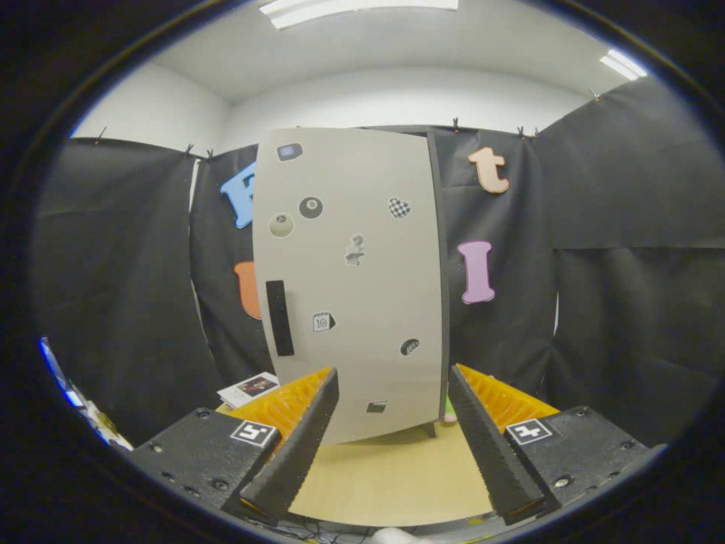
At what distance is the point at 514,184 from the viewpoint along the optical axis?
885mm

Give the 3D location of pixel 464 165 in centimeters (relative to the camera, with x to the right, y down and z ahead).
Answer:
(45.5, -56.3, 94.2)

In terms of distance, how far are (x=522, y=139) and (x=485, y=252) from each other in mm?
747

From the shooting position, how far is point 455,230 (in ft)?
3.161

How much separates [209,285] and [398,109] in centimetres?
144.7

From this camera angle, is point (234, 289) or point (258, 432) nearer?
point (258, 432)

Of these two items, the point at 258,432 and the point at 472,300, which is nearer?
the point at 258,432

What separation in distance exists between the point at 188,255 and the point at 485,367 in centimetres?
165.1

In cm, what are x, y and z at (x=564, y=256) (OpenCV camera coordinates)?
(87.8, -8.2, 79.0)

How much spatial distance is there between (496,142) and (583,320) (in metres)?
1.041

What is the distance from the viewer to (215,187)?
1.144 meters

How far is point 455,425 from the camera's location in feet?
1.958

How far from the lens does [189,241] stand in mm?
1081

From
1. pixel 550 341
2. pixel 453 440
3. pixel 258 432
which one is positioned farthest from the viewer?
pixel 550 341

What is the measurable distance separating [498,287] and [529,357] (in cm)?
45.5

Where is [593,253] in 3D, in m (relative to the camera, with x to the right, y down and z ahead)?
(0.872, -0.086, 0.599)

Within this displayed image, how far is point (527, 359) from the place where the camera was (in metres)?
0.904

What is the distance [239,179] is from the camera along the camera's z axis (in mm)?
1117

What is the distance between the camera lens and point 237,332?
1070 millimetres

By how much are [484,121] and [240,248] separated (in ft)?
4.829

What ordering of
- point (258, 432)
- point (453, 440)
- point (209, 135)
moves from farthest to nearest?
point (209, 135) → point (453, 440) → point (258, 432)

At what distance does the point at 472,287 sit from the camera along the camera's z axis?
95.8cm

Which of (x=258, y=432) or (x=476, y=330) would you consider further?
(x=476, y=330)
